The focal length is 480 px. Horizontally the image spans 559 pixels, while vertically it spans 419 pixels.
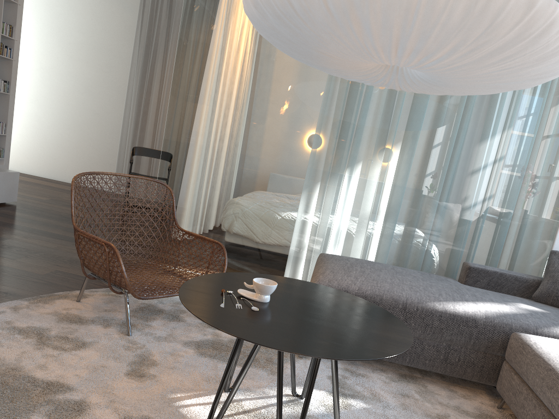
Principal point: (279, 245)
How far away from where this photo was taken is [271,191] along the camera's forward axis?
3.53m

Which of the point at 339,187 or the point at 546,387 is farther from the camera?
the point at 339,187

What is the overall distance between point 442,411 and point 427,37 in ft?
5.19

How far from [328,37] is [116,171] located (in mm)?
5481

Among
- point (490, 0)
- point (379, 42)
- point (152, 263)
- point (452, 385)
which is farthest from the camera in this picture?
point (152, 263)

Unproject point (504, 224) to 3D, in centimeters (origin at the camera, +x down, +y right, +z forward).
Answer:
(-15, 156, 335)

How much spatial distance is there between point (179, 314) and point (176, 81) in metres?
1.76

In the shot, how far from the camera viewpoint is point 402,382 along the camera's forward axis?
2.43 meters

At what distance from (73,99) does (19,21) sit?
208cm

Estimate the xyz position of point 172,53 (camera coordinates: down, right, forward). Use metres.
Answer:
(-2.54, -1.41, 6.36)

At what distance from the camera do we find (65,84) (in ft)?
22.9

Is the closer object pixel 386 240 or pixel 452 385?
pixel 452 385

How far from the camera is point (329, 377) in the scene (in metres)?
2.32

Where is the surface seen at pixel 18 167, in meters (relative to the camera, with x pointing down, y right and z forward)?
(-1.18, -3.93, 7.28)

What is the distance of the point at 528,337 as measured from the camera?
2.20 meters

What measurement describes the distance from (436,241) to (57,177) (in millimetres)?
5933

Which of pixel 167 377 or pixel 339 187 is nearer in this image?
pixel 167 377

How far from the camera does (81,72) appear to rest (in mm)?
6931

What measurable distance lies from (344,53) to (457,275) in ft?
6.71

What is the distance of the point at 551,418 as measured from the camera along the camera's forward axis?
1.80 meters

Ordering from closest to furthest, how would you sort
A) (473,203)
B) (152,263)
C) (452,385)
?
1. (452,385)
2. (152,263)
3. (473,203)

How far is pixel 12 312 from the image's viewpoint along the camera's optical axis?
2344 millimetres

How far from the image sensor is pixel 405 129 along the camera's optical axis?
3340 mm
